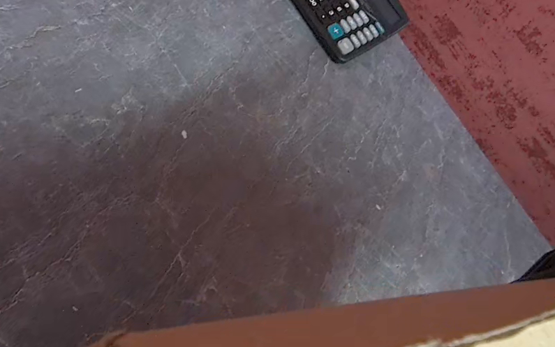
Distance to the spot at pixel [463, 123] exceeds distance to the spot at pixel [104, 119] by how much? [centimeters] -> approximately 38 centimeters
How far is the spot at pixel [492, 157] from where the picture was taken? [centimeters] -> approximately 81 centimeters
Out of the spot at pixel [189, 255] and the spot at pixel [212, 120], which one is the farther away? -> the spot at pixel [212, 120]
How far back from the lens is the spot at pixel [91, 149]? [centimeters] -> approximately 34 centimeters
